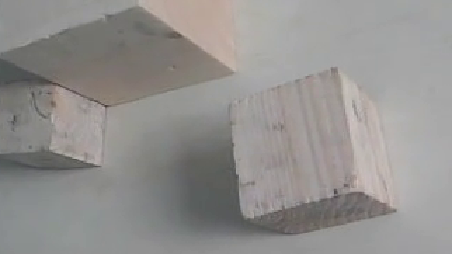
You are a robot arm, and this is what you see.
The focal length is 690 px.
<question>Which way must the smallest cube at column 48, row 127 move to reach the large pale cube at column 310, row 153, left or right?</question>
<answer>right</answer>
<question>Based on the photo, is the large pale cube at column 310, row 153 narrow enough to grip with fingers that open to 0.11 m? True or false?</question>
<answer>true</answer>
